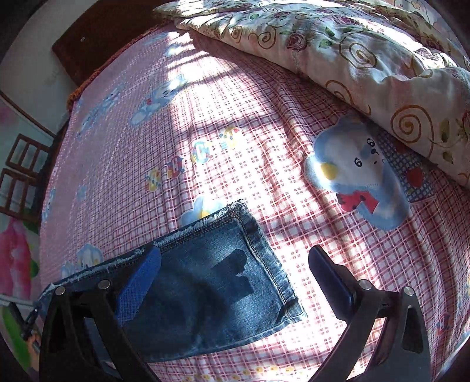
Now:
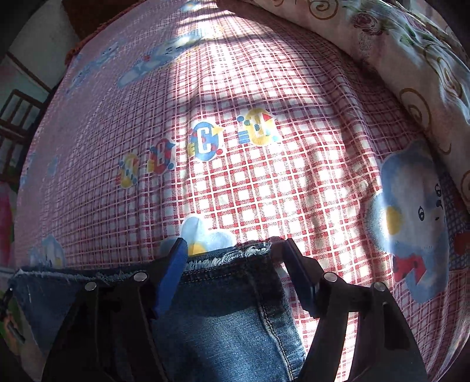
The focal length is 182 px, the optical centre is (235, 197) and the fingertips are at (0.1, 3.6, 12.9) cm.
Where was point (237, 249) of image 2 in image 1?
[227, 207]
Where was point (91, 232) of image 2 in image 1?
[127, 228]
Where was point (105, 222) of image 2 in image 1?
[140, 217]
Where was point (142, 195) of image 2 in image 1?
[166, 192]
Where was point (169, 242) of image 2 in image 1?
[186, 214]
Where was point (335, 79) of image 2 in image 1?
[278, 93]
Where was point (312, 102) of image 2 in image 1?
[264, 114]
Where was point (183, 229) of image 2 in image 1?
[194, 204]
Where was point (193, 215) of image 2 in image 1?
[200, 195]
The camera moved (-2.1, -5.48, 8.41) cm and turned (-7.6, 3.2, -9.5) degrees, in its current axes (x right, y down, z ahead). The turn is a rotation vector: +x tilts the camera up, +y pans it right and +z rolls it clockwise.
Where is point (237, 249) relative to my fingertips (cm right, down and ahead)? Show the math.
Same point in image 1: (227, 207)
Lens distortion: small
With the camera's turn undone = (227, 207) rotated by (7.6, -3.2, 9.5) degrees = (217, 181)
Disparity in y = 181 - 249 = -68 px
Pixels from centre = 181 - 197 = -16 px
Depth = (focal length · move down - pixels from centre · move ahead) / disparity = (182 · (-5.48) - (-16) · 8.41) / (-68) = (-997.36 - (-134.56)) / (-68) = -862.8 / (-68) = 12.7 cm
Right of the camera = (x - centre x) · depth / focal length = (237 - 235) · 12.7 / 182 = 0.1 cm
Down from the camera = (y - centre y) · depth / focal length = (249 - 197) · 12.7 / 182 = 3.6 cm
Offset = (right, down, depth) - fingertips = (0.1, 3.6, 12.7) - (0.1, 3.6, 12.9) = (0.0, 0.0, -0.2) cm
Between the fingers? yes
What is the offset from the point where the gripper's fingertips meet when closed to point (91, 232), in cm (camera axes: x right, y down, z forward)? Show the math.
Same point in image 1: (127, 228)
Lens distortion: too large to triangulate
Depth by eye ≈ 15.9 cm
Right of the camera ≈ -16.7 cm
Down from the camera ≈ 4.1 cm
Offset = (right, down, depth) - fingertips = (-16.7, 4.1, 15.9) - (0.1, 3.6, 12.9) = (-16.8, 0.5, 3.0) cm
Between the fingers? no
